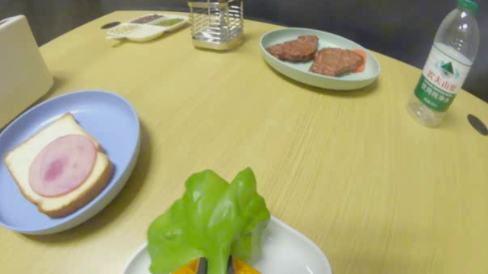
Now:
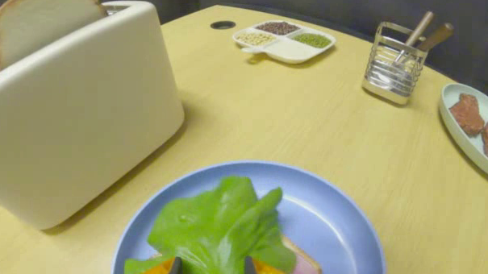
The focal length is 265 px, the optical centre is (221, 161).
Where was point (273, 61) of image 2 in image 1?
[130, 42]
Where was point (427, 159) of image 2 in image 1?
[235, 82]
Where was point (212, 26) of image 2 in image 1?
[102, 27]
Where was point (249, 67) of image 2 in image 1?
[112, 49]
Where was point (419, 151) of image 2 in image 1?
[229, 78]
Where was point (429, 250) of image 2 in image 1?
[223, 140]
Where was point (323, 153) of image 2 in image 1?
[140, 90]
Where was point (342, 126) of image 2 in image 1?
[162, 72]
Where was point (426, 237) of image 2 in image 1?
[219, 131]
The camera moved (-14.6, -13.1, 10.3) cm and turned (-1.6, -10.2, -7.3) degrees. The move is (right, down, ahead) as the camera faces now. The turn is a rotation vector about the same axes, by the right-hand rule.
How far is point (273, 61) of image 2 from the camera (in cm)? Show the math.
In image 1: (130, 42)
Lens distortion: too large to triangulate
Depth: about 39.1 cm
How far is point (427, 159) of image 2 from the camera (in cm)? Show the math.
In image 1: (235, 82)
Lens distortion: too large to triangulate
Depth: about 24.9 cm
